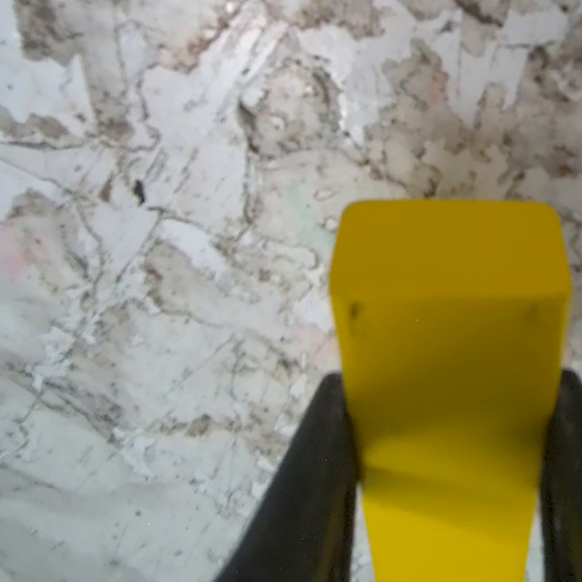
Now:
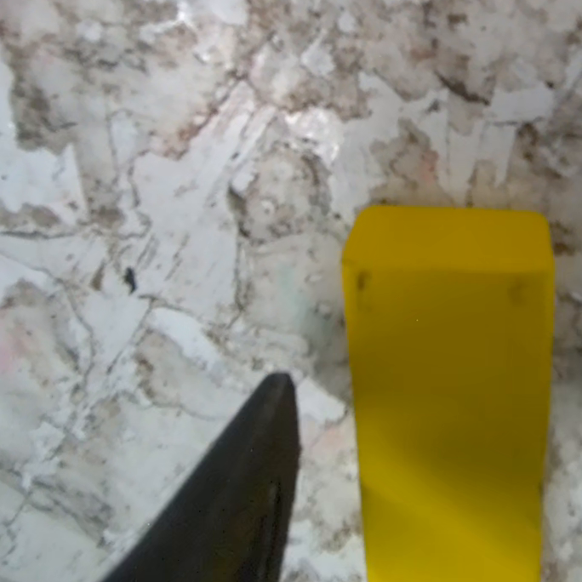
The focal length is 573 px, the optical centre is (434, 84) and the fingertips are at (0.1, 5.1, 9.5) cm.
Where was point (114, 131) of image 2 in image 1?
[122, 43]
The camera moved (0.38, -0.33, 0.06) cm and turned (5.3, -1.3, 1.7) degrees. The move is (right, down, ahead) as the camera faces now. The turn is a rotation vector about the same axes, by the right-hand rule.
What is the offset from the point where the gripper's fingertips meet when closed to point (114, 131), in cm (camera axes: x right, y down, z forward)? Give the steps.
In image 1: (122, 43)
Lens distortion: small, but non-square pixels can throw off triangulation
Depth ≈ 9.5 cm
Right of the camera = (x − centre x) × depth ÷ focal length = (114 − 434) × 9.5 ÷ 573 = -5.3 cm
Down from the camera = (y − centre y) × depth ÷ focal length = (131 − 84) × 9.5 ÷ 573 = 0.8 cm
From the fingertips = (right, down, depth) − fingertips = (-5.3, 0.8, 9.5) − (0.1, 5.1, 9.5) = (-5.4, -4.3, 0.0) cm
Is that point where the fingertips would close? no
